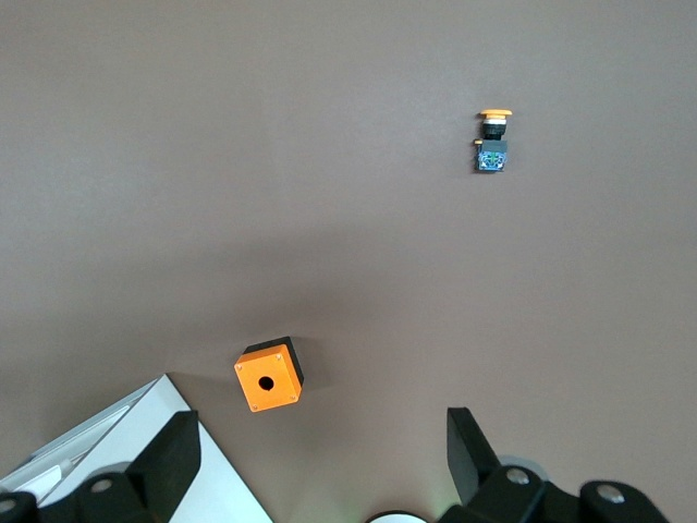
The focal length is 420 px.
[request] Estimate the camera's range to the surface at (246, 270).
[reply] about 24.6 in
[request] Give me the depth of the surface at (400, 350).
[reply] about 25.3 in
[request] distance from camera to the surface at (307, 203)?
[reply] about 23.6 in
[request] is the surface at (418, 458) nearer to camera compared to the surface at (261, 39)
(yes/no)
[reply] no
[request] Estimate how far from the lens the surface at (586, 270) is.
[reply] about 23.7 in
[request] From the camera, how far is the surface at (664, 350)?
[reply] about 24.5 in
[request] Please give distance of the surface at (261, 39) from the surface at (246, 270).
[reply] about 12.5 in
